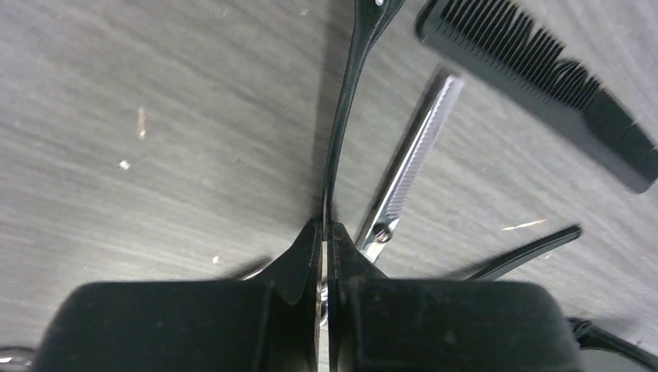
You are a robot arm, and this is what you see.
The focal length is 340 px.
pixel 246,223 vs the slim black clip at 349,92 depth delta = 2.6 centimeters.
the silver scissors at 411,158 vs pixel 320,37 depth delta = 3.4 centimeters.
pixel 596,41 vs pixel 103,55 depth delta = 3.2 centimeters.
camera-to-black comb at 537,76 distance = 13.0 centimeters.
range to pixel 439,147 = 14.0 centimeters.
depth of pixel 341,149 = 13.1 centimeters.
